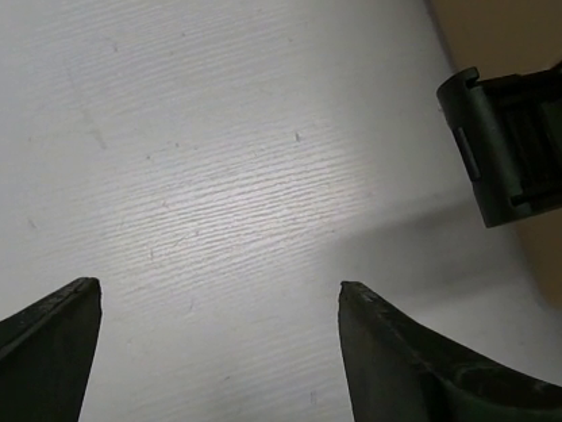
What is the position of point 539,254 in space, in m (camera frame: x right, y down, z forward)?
(0.144, 0.025, 0.307)

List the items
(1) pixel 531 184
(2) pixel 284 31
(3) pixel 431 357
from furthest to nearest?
(2) pixel 284 31 → (1) pixel 531 184 → (3) pixel 431 357

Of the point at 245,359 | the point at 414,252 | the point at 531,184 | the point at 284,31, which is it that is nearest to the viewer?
the point at 531,184

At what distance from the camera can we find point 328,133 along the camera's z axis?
328 millimetres

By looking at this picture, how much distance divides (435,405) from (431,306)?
244 mm

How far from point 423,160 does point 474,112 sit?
6.13 inches

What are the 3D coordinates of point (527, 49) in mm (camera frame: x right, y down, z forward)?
(110, -72, 249)

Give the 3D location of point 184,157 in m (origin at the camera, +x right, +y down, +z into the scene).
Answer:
(-0.059, -0.032, 0.318)

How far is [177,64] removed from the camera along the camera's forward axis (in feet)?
1.083

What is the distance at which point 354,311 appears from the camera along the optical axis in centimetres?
13.1

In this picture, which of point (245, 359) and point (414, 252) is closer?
point (245, 359)

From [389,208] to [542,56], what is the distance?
11.7 cm

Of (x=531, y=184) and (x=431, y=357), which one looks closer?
(x=431, y=357)

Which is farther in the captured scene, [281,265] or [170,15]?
[170,15]

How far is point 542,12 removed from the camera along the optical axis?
0.230 meters

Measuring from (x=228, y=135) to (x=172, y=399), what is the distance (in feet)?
0.517

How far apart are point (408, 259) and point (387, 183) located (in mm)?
47

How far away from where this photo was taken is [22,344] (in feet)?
0.312

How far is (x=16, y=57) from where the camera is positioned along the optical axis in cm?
32.3

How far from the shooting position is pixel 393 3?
34.9cm

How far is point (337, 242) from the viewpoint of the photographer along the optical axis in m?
0.315

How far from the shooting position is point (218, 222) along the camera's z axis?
0.312 m

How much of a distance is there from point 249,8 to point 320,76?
64 mm
